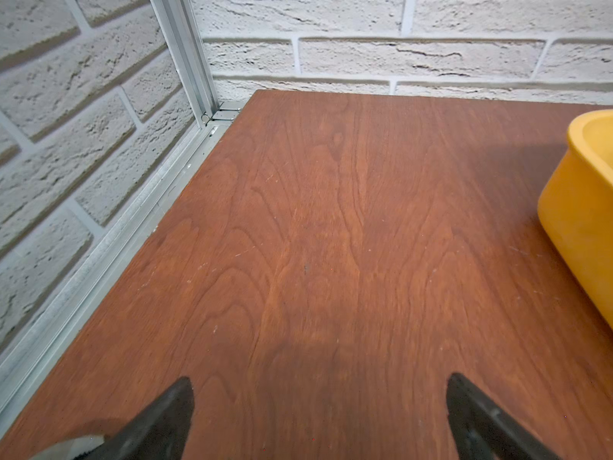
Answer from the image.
Q1. What distance is the point at 386,239 from the camera at? No need to be exact. Tell me briefly.
A1. The point at 386,239 lies at roughly 0.21m from the camera.

Q2. What distance is the point at 543,263 from the camera at? No need to be exact. Tell me briefly.
A2. The point at 543,263 lies at roughly 0.18m from the camera.

Q3. What distance is the point at 367,306 from the camera at? No need to be exact. Tell me briefly.
A3. The point at 367,306 lies at roughly 0.18m from the camera.

Q4. What distance is the point at 494,295 from the camera at? No need to be exact. Tell me briefly.
A4. The point at 494,295 lies at roughly 0.17m from the camera.

Q5. What distance is the point at 427,444 from the camera at? No need to be exact. Tell me briefly.
A5. The point at 427,444 lies at roughly 0.13m from the camera.

Q6. What distance is the point at 182,228 from the camera at? No need to be exact. Tell me briefly.
A6. The point at 182,228 lies at roughly 0.25m from the camera.

Q7. Say the depth of the point at 579,401. No need to be exact. Tell me briefly.
A7. From the lens, the point at 579,401 is about 0.13m away.

